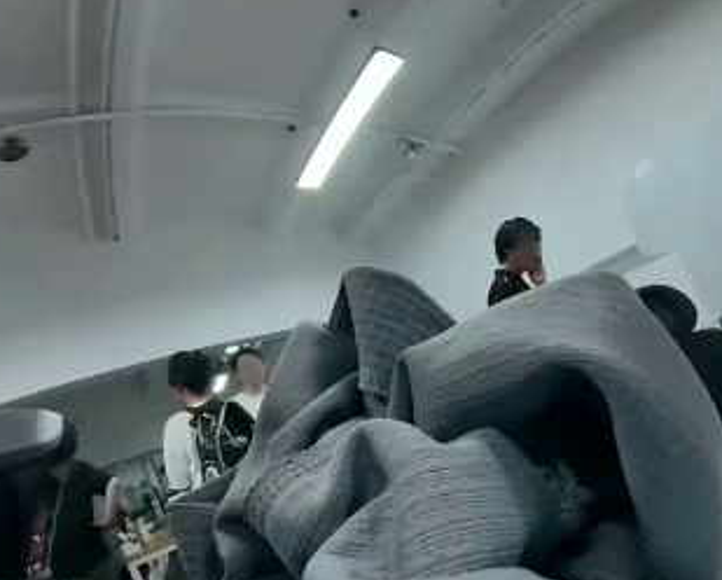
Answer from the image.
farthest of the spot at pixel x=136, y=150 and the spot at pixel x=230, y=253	spot at pixel x=230, y=253
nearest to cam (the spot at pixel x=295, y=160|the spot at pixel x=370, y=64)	spot at pixel x=370, y=64
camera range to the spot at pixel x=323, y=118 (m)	2.9
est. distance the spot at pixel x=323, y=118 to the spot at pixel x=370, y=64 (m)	1.0
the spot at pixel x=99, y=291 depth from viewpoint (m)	2.9
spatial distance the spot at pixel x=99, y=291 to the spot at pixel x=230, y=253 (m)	1.3
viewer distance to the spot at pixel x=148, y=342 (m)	2.9
